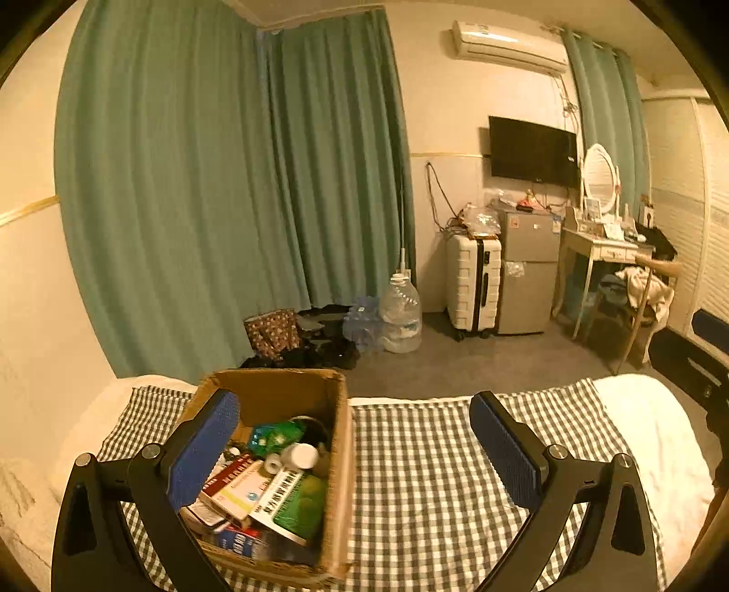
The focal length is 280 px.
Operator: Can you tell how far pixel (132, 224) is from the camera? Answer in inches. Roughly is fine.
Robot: ~27in
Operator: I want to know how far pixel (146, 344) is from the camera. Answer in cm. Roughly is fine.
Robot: ~78cm
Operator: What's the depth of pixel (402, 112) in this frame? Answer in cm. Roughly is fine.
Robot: ~148cm
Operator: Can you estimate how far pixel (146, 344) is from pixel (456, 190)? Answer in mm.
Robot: ~1904mm
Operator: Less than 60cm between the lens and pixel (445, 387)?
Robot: no
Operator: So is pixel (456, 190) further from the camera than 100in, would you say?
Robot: no
